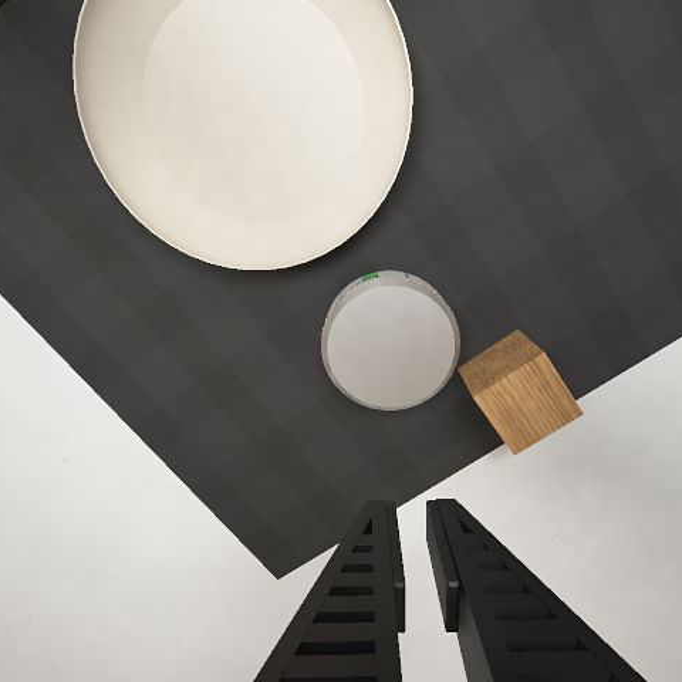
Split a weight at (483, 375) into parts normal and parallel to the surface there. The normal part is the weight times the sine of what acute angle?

0 deg

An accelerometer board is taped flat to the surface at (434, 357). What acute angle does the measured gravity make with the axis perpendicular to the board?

0 deg

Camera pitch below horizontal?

72 deg

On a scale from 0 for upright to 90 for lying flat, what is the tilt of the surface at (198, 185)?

90 deg

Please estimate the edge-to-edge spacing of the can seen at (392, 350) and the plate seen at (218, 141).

25 millimeters

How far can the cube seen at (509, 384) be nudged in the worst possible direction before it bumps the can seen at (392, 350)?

12 millimeters

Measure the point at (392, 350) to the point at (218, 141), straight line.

161 millimeters

